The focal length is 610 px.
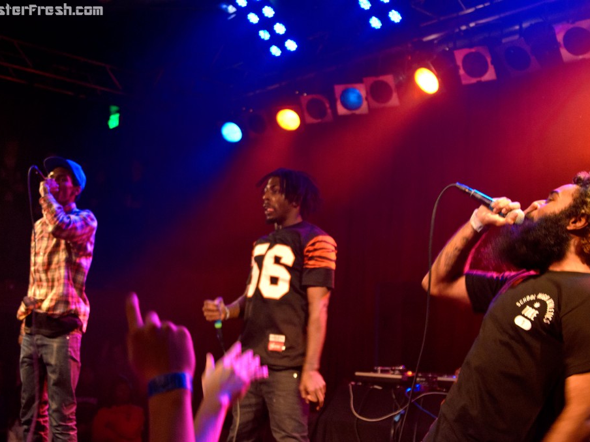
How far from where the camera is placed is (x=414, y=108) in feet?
23.6

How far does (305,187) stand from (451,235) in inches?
124

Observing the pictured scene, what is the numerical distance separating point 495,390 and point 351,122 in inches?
238

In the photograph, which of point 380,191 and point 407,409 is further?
point 380,191

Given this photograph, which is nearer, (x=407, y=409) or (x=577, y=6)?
(x=407, y=409)

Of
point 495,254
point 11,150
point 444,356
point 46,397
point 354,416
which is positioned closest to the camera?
point 495,254

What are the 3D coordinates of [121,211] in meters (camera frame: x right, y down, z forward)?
(-2.48, -0.14, 8.75)

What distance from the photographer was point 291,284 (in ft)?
12.0

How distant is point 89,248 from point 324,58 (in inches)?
142

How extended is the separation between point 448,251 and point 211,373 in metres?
1.38

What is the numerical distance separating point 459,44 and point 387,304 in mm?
2737

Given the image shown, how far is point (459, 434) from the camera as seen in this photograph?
2067 mm

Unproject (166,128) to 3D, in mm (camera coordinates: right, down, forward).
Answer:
(-1822, -1306, 8668)

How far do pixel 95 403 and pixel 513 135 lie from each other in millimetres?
5725

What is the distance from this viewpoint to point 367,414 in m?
5.01

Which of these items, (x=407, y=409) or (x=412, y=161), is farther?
(x=412, y=161)

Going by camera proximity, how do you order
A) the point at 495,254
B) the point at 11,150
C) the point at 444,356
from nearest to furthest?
the point at 495,254, the point at 444,356, the point at 11,150

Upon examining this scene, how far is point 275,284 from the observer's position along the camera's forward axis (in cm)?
367

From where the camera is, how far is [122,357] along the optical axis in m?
8.15

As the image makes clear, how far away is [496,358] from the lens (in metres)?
2.07

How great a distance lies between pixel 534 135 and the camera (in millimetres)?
6393

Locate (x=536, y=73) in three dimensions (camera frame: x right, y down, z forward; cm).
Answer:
(253, -154, 642)

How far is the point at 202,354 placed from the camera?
8.49 meters
